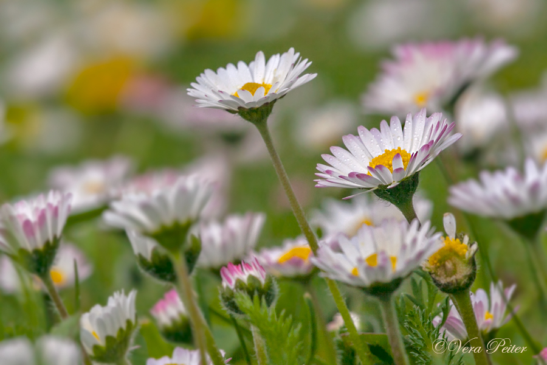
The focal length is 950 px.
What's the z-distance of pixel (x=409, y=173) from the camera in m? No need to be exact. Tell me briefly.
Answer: 0.16 metres, roughly.
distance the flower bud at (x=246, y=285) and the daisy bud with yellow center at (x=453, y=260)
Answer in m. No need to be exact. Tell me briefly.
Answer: Just about 0.04 metres.
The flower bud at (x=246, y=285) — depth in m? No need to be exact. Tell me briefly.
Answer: 0.17 metres from the camera.
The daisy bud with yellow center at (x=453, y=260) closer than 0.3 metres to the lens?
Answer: Yes
